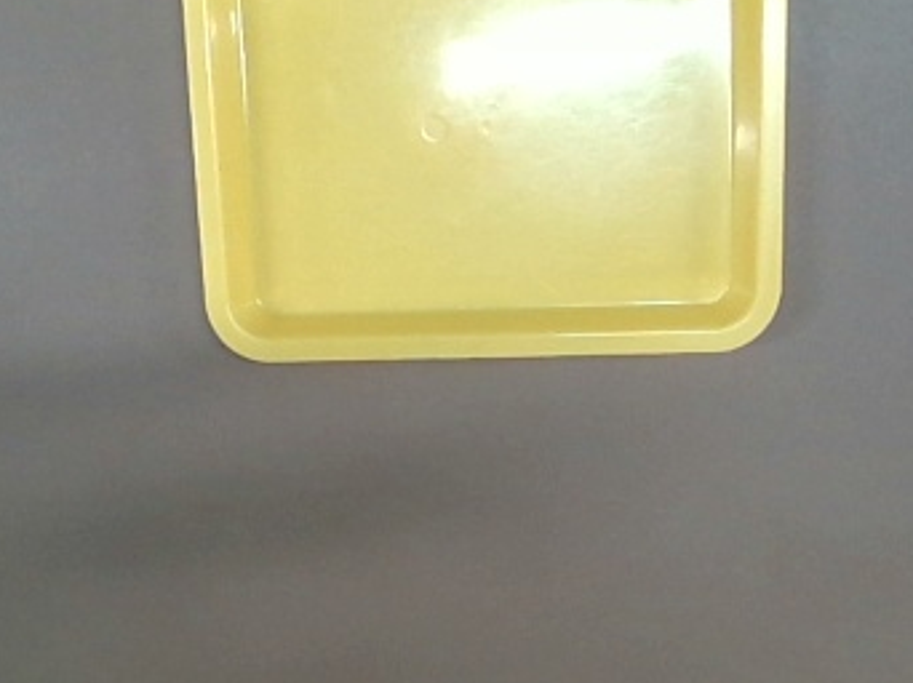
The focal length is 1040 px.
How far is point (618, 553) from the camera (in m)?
0.647
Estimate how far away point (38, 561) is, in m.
0.670
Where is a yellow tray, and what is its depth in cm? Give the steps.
Location: (492, 100)
Edge pixels: (194, 122), (784, 108)
Size in pixels = sqrt((784 - 194)**2 + (122 - 108)**2) = 590 px
Physical size ~ 33.4 cm
Distance = focal length * physical size / size in pixels = 1040 * 33.4 / 590 = 58.9 cm
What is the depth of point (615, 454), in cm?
63.5
